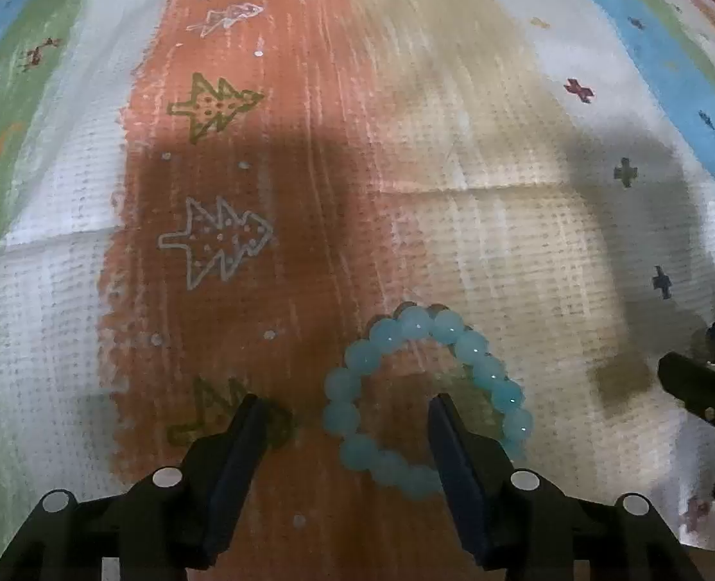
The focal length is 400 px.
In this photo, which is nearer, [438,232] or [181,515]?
[181,515]

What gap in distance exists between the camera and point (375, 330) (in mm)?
128

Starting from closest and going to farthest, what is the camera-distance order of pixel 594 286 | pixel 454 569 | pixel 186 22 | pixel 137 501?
pixel 137 501 < pixel 454 569 < pixel 594 286 < pixel 186 22

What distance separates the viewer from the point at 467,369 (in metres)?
0.13

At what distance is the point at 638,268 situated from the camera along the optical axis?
0.14m

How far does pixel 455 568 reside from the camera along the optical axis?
0.344ft

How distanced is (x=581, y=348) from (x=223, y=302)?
131 mm

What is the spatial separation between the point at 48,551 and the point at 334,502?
84 millimetres

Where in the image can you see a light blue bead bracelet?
(423, 398)

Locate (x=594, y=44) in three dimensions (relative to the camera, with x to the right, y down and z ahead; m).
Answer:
(0.159, -0.167, 0.192)

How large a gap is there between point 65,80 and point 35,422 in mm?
181

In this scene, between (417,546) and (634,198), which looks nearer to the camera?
(417,546)

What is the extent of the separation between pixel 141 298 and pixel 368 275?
0.08 m

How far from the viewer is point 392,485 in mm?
112

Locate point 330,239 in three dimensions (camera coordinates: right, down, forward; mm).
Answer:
(-9, -18, 137)

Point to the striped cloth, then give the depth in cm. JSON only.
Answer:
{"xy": [404, 173], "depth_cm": 14.7}

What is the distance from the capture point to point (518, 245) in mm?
142

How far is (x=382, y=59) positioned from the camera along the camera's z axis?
0.546 feet

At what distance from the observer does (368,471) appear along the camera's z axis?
0.11 m
